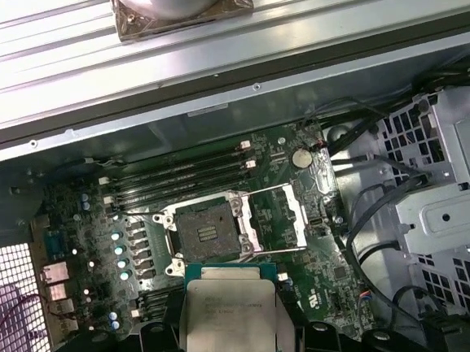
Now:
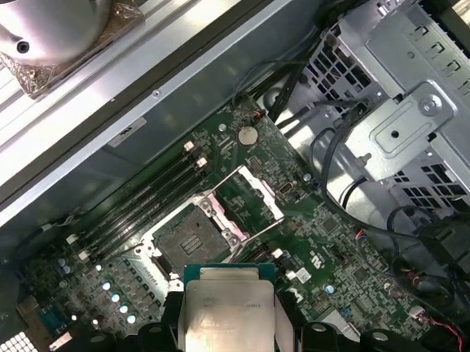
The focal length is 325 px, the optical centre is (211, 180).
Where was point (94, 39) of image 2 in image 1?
[199, 11]
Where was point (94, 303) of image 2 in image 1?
[97, 247]
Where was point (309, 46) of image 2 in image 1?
[394, 102]
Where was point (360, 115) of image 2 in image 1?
[418, 186]
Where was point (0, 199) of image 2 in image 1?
[77, 119]
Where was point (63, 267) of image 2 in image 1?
[83, 203]
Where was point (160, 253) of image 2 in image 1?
[175, 229]
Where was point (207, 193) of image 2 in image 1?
[242, 194]
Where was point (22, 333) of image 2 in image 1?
[26, 244]
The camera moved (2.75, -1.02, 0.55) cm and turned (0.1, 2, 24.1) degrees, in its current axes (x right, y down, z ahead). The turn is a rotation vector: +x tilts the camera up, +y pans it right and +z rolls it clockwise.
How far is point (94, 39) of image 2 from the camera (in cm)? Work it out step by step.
Same point in image 1: (199, 11)
Lens distortion: small
Without the rotation = (199, 11) rotated by (-0.1, -2, -24.1) degrees = (120, 33)
Disparity in x = 120 - 94 = 26 px
Pixels from centre = 120 - 211 = -91 px
Depth = (focal length * move right - pixels from centre * move ahead) / disparity = (325 * 2.75 - (-91) * 0.55) / 26 = (893.75 - (-50.05)) / 26 = 943.8 / 26 = 36.3 cm
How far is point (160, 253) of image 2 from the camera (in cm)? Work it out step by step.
Same point in image 1: (175, 229)
Lens distortion: small
Without the rotation = (175, 229) rotated by (-0.1, -2, -24.1) degrees = (187, 243)
Disparity in x = 187 - 160 = 27 px
Pixels from centre = 187 - 211 = -24 px
Depth = (focal length * move right - pixels from centre * move ahead) / disparity = (325 * 2.75 - (-24) * 0.55) / 27 = (893.75 - (-13.2)) / 27 = 906.95 / 27 = 33.6 cm
